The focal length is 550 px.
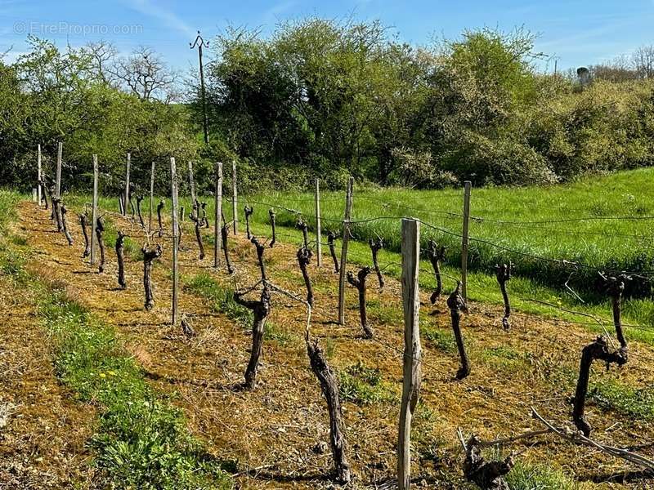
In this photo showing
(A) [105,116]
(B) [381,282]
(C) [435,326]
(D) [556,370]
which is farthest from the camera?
(A) [105,116]

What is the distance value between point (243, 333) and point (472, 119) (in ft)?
76.0

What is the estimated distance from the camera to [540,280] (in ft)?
33.5

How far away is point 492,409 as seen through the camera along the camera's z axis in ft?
16.9

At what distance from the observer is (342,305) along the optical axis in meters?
7.39

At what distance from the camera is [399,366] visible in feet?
19.9

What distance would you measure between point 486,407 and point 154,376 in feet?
10.6

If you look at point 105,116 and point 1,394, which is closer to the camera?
point 1,394

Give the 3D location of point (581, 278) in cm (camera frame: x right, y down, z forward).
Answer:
(449, 60, 976)

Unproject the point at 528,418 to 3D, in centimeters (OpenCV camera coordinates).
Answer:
(183, 157, 501)

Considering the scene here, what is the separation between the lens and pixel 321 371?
4109 millimetres

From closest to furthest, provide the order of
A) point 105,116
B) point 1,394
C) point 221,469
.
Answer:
point 221,469 < point 1,394 < point 105,116

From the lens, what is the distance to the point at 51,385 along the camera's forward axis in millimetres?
5008

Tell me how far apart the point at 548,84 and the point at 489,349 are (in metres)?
27.4

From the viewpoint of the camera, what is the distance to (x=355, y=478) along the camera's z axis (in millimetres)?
4000

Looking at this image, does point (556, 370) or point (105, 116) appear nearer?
point (556, 370)

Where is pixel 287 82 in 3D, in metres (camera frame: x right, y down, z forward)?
(-2.06, -8.43, 28.70)

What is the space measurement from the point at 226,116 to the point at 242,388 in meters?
25.2

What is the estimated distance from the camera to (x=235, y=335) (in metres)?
6.79

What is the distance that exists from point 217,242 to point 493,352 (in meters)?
5.60

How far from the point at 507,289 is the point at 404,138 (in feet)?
65.8

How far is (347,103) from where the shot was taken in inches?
1104

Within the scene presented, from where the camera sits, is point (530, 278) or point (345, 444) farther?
point (530, 278)
